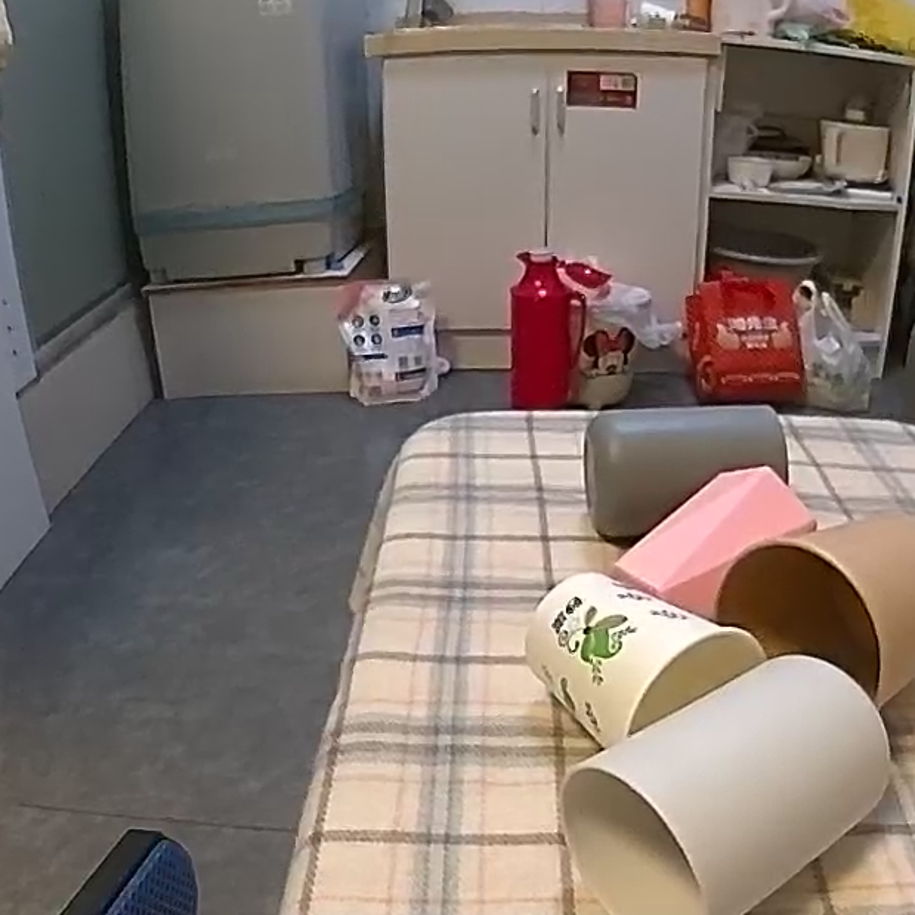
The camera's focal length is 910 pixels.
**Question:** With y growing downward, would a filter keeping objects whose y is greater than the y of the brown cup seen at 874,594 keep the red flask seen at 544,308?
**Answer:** No.

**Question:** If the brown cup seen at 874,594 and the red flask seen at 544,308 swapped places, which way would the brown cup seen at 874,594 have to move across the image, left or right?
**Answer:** Left.

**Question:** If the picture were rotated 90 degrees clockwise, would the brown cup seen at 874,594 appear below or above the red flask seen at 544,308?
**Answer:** Below.

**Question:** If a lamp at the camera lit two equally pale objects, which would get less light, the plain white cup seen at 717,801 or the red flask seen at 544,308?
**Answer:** The red flask.

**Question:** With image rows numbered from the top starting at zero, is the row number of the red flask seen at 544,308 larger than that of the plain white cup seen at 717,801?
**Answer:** No.

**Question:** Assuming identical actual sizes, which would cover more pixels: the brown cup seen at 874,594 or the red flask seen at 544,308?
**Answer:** The brown cup.

